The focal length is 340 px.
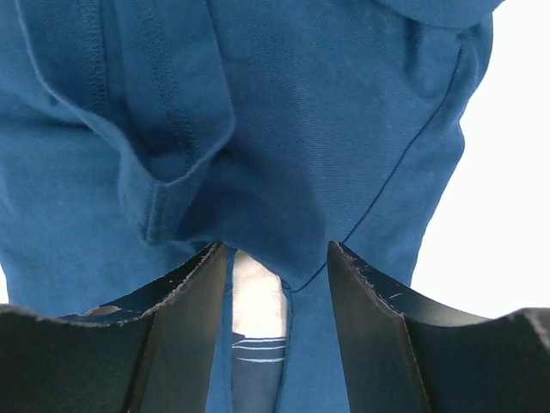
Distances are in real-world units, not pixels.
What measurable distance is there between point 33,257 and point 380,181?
17.2 cm

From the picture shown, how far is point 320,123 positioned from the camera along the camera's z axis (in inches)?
5.76

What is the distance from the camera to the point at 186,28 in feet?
0.409

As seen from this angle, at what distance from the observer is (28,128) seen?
0.139 m

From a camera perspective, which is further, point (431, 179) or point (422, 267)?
point (422, 267)

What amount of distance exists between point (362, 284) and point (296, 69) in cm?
9.1

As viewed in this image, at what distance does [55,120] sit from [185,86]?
6.1 centimetres

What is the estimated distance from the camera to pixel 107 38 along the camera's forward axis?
0.126 m

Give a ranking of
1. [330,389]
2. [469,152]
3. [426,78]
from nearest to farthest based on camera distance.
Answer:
[426,78], [469,152], [330,389]

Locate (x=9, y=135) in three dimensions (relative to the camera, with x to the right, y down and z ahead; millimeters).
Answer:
(-114, -29, 140)

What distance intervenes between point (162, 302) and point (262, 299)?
110 mm

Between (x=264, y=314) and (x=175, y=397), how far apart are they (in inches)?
4.23

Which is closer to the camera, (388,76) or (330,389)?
(388,76)

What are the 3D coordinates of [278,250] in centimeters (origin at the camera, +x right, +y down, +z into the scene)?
(0.0, 2.2, 16.2)

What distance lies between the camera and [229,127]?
129 mm

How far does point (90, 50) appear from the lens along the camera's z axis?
12.3 cm

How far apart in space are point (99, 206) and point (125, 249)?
0.023 metres

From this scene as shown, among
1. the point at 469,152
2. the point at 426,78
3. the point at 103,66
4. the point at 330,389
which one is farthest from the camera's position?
the point at 330,389

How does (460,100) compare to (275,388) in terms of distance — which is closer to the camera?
(460,100)

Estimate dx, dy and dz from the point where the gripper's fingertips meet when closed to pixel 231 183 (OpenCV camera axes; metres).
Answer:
(-0.020, -0.026, 0.002)

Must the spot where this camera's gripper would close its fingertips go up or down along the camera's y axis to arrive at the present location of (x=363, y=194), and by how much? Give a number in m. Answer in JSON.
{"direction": "up", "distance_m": 0.021}

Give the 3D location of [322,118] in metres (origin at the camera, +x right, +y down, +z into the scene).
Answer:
(0.019, -0.037, 0.146)

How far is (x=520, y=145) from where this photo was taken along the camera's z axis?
17.5cm

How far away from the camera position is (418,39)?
142 mm

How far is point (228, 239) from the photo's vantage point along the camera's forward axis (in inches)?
6.12

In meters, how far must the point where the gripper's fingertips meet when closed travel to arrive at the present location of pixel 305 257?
0.023

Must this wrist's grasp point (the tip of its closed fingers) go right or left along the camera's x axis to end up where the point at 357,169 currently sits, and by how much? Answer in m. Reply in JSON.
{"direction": "right", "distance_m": 0.037}
